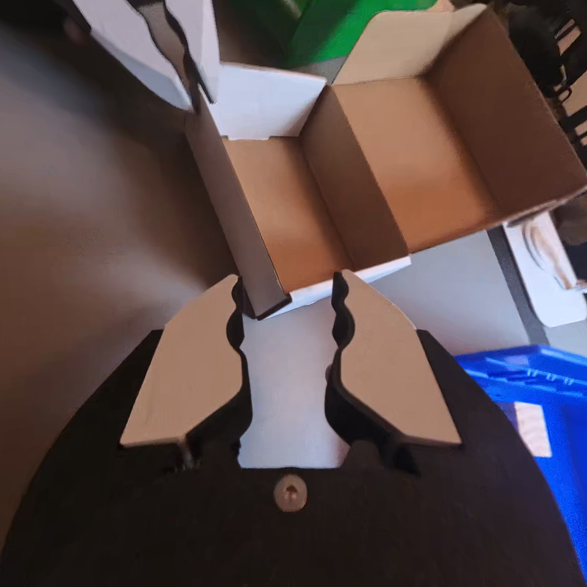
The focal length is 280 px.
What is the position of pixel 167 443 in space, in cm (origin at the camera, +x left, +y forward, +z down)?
(2.7, 6.1, 3.3)

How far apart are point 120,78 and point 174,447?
251 millimetres

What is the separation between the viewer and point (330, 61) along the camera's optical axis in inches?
12.80

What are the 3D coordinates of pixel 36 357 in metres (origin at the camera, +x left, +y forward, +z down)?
(0.124, 0.135, 0.031)

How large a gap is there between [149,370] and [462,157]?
280 millimetres

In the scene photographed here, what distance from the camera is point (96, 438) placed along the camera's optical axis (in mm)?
61

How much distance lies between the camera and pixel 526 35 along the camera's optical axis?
1769 millimetres

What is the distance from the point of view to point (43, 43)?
182 mm

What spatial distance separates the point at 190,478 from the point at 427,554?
0.040 meters

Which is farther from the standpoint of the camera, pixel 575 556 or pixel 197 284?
pixel 197 284

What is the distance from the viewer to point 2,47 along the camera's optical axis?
170 millimetres

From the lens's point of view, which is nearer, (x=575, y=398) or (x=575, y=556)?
(x=575, y=556)

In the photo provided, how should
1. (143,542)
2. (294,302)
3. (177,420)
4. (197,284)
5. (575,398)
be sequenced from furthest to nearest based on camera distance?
(575,398) → (197,284) → (294,302) → (177,420) → (143,542)

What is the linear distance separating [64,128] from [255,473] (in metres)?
0.226

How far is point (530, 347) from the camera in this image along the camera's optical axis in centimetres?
15.4

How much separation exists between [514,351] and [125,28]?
264 mm

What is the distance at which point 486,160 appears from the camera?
0.238 metres

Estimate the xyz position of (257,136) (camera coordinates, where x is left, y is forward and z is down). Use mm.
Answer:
(30, 235, -131)

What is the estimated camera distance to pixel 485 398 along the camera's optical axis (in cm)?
7.0

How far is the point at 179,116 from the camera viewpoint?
8.36 inches

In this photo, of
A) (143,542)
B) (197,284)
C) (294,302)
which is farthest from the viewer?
(197,284)

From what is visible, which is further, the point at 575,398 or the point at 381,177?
the point at 575,398

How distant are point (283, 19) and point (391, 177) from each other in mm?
166
